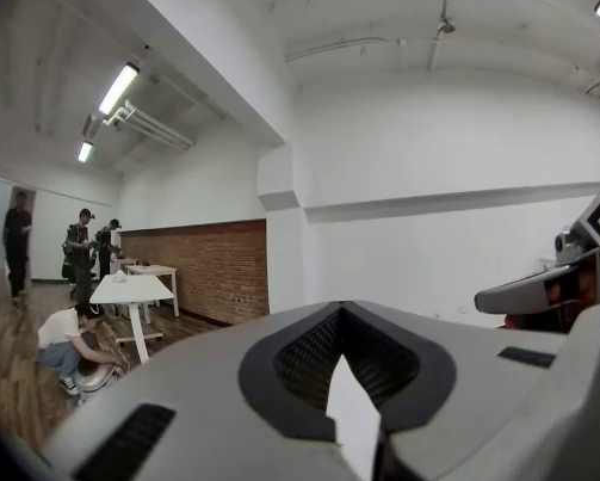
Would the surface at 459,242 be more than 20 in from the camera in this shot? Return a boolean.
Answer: true
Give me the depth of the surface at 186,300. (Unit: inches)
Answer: 100.8
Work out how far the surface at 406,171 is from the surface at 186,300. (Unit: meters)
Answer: 3.307
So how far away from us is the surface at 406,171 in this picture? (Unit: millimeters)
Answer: 1353
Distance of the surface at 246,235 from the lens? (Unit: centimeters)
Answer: 217.4
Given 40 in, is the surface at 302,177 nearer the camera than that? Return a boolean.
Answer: false
